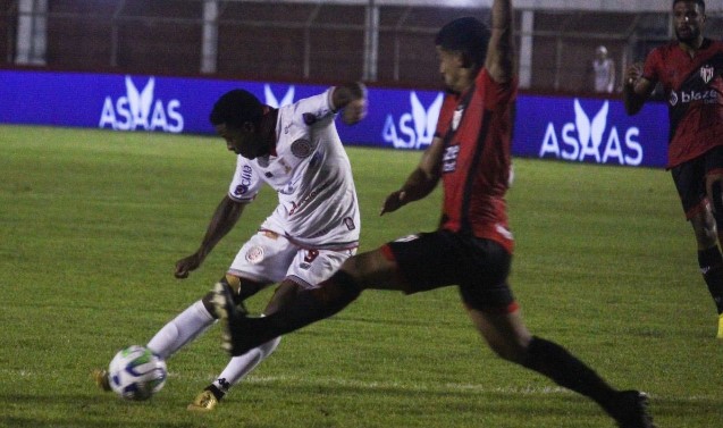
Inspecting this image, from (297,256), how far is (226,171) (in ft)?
108

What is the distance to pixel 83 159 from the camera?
1925 inches

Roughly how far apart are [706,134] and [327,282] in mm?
8615

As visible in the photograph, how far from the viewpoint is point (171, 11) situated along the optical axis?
249 feet

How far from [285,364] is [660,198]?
27867mm

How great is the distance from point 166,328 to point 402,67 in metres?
55.3

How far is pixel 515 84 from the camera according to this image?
39.3 feet

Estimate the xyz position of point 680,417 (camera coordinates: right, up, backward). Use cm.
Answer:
(162, -103, -1445)

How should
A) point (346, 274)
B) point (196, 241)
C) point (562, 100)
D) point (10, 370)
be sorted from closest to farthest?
point (346, 274) < point (10, 370) < point (196, 241) < point (562, 100)

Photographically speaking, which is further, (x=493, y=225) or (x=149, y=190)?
(x=149, y=190)

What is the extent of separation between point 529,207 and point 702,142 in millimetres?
19005

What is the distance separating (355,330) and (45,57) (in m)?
56.6

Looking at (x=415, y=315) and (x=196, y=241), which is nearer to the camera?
(x=415, y=315)

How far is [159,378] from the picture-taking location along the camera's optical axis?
43.7ft

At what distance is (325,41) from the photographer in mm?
70750

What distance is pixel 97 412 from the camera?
13.9 metres

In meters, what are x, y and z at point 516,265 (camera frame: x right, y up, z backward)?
(1.50, -0.49, -27.33)

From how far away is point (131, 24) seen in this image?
74500 millimetres

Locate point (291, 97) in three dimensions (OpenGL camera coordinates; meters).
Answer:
(-1.55, 2.58, -62.69)

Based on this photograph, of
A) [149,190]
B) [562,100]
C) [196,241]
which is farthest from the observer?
[562,100]

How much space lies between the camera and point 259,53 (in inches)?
2849

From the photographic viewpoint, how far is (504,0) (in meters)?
11.8

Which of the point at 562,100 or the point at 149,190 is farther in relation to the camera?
the point at 562,100
